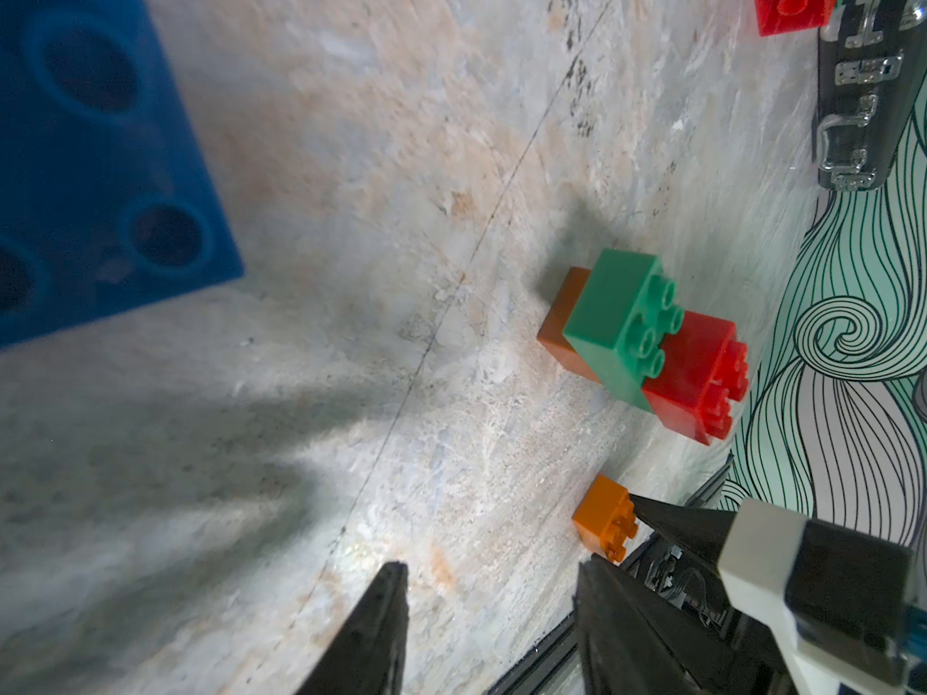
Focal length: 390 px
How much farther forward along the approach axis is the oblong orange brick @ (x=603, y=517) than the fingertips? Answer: 9.5 centimetres.
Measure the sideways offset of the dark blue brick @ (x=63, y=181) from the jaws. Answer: 4.6 centimetres to the left.
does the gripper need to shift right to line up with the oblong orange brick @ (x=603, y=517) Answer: Yep.
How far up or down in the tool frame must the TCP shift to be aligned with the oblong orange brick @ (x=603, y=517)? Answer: 8.8 centimetres down.
